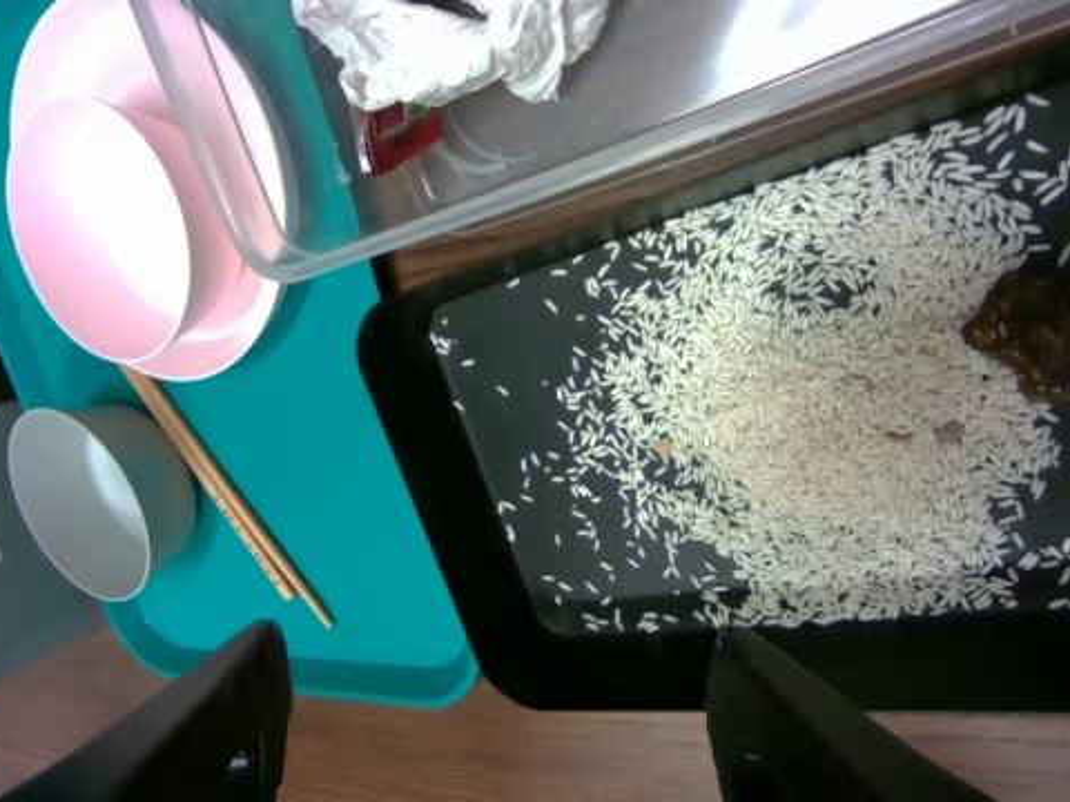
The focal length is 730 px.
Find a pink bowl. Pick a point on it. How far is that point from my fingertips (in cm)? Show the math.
Where the fingertips would meet: pixel (494, 663), depth ~ 9.5 cm
Pink bowl: pixel (128, 252), depth ~ 38.4 cm
Forward = object depth - fingertip depth = 38.4 - 9.5 = 28.9 cm
Right of the fingertips ~ -19.5 cm
Down from the fingertips ~ -11.2 cm
Total distance = sqrt(forward**2 + right**2 + down**2) = sqrt(28.9**2 + (-19.5)**2 + (-11.2)**2) = 36.6 cm
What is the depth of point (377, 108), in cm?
24.0
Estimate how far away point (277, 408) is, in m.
0.381
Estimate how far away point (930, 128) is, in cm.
21.5
